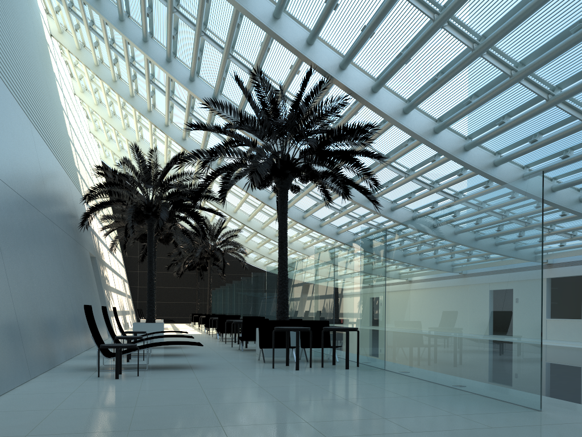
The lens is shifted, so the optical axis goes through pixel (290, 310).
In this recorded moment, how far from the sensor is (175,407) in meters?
5.48

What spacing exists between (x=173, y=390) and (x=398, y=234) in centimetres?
474

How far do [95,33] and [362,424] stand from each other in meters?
20.5

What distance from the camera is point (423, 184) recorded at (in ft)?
52.8

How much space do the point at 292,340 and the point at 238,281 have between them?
14.4 metres

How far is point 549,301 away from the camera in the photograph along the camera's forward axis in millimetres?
21241

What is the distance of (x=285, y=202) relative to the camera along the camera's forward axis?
12.2 meters

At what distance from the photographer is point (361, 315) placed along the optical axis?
29.9 ft

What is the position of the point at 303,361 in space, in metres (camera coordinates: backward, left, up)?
(-10.66, -0.28, -1.09)

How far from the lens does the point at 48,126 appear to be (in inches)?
589

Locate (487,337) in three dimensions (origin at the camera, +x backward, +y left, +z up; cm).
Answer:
(-634, -252, -34)

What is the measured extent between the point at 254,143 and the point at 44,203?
5116 millimetres

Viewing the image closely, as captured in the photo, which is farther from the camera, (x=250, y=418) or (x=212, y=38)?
(x=212, y=38)

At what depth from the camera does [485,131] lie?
12.5 m

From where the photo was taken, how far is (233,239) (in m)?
35.8

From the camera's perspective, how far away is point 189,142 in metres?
23.1

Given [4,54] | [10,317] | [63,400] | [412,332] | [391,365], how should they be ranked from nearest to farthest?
[63,400] < [10,317] < [412,332] < [391,365] < [4,54]

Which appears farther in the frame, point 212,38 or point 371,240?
point 212,38

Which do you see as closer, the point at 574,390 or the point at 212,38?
the point at 574,390

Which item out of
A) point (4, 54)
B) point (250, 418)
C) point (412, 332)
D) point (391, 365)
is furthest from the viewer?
point (4, 54)

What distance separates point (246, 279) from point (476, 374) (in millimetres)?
17128

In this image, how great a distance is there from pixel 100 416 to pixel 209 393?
1.70 metres

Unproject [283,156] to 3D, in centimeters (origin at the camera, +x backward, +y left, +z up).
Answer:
(-1218, 19, 378)
